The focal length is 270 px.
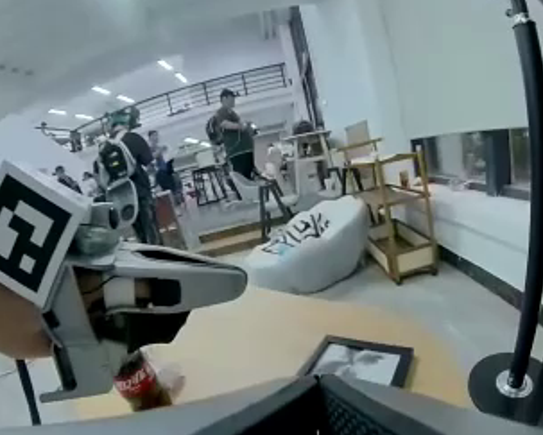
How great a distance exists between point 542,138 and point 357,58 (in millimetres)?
2126

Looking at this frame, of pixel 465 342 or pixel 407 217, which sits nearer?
pixel 465 342

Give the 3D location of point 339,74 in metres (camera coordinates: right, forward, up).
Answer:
(0.694, 2.738, 1.580)

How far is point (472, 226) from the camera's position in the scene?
110.5 cm

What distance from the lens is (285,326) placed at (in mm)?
537

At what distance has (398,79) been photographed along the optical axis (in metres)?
1.889

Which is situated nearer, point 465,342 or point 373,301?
point 465,342

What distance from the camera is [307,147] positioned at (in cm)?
342.8

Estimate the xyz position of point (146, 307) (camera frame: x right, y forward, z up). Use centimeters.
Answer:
(-8.8, 17.8, -6.0)

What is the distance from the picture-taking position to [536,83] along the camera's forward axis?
0.360 metres

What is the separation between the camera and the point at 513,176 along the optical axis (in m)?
1.098

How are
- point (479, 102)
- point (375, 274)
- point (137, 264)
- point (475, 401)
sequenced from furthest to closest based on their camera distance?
point (375, 274), point (479, 102), point (475, 401), point (137, 264)

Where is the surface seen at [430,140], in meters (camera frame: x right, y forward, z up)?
(1.250, 1.903, 0.645)

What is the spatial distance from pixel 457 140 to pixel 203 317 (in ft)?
6.226

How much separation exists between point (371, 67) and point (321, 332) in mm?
2153

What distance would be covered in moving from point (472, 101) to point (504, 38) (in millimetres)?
390

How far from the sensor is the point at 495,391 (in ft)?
1.785

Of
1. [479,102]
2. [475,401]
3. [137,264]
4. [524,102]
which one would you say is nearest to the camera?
[137,264]

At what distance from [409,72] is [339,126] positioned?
1.567m

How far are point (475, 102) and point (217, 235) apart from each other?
2791mm

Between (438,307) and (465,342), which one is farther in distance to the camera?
(438,307)

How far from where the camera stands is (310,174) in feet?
11.882

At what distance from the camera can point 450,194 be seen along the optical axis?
4.740 ft
